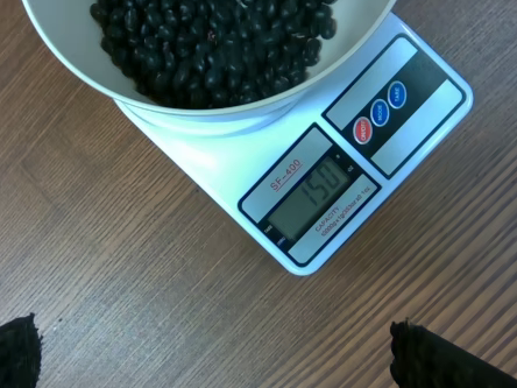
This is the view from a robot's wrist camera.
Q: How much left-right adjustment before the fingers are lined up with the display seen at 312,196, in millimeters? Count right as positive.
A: 52
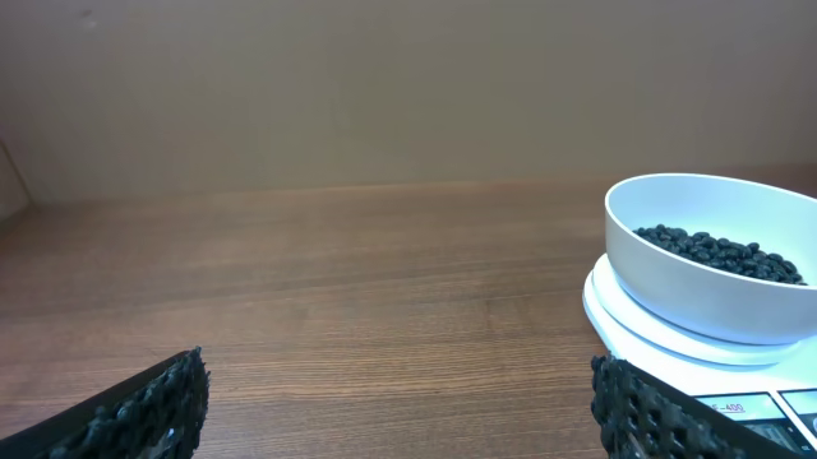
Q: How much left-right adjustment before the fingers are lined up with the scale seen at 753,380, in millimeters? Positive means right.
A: 222
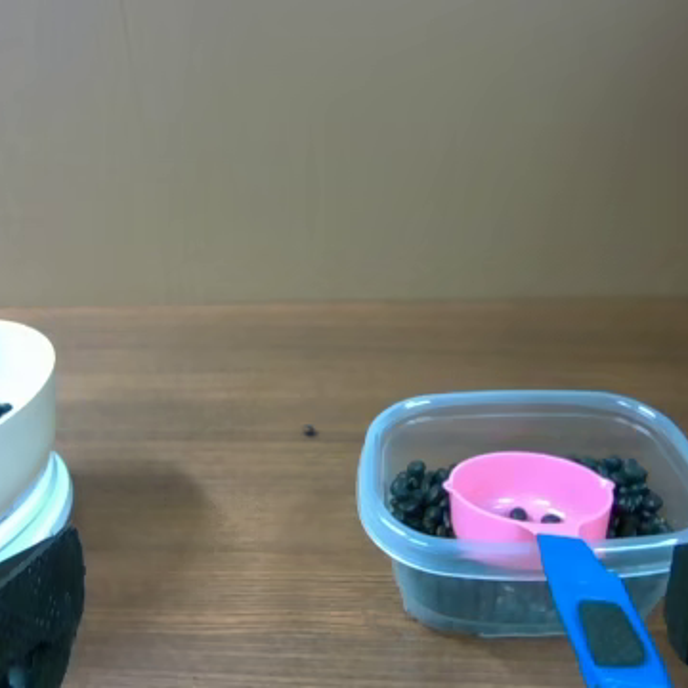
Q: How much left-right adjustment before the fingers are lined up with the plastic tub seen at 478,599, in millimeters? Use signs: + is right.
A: 39
